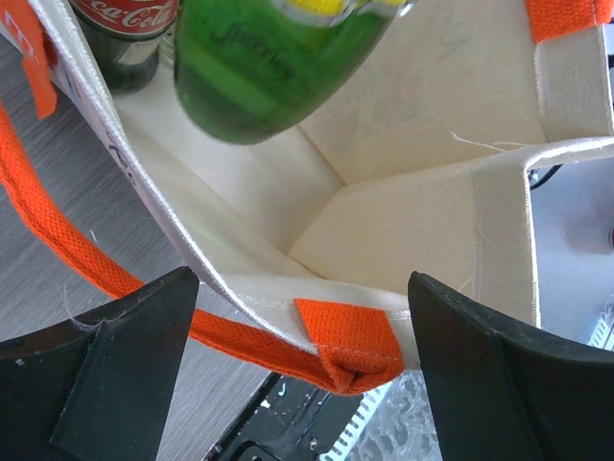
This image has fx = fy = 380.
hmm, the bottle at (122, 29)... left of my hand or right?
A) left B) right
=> A) left
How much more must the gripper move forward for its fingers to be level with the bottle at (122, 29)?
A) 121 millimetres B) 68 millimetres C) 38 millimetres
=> A) 121 millimetres
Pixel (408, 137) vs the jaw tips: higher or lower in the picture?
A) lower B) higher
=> B) higher
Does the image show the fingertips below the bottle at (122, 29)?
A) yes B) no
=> A) yes
